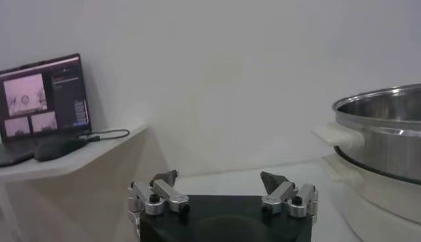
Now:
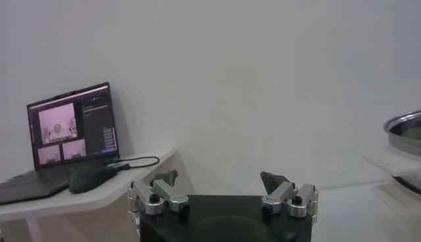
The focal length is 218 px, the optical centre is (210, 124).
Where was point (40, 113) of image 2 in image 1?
[5, 83]
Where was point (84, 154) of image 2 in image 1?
[55, 126]
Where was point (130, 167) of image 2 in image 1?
[100, 139]
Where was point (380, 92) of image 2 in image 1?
[341, 76]
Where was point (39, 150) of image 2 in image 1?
[5, 121]
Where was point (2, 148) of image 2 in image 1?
out of view
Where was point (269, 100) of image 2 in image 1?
[240, 79]
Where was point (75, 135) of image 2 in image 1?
[45, 107]
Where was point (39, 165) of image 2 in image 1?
[7, 137]
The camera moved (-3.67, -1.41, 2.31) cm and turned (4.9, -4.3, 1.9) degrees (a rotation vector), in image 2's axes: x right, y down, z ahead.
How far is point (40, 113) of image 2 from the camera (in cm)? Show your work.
Match in image 1: (5, 83)
Lens distortion: small
With the camera's turn undone = (5, 83) rotated by (-4.9, 4.3, -1.9) degrees = (35, 110)
Shift in x = 35 − 40 = -5 px, too small to triangulate
Estimated depth ≈ 79.7 cm
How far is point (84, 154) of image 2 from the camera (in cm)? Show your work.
Match in image 1: (55, 126)
Lens distortion: small
With the camera's turn undone = (55, 126) rotated by (-4.9, 4.3, -1.9) degrees = (78, 149)
Shift in x = 78 − 84 = -6 px, too small to triangulate
Estimated depth ≈ 73.6 cm
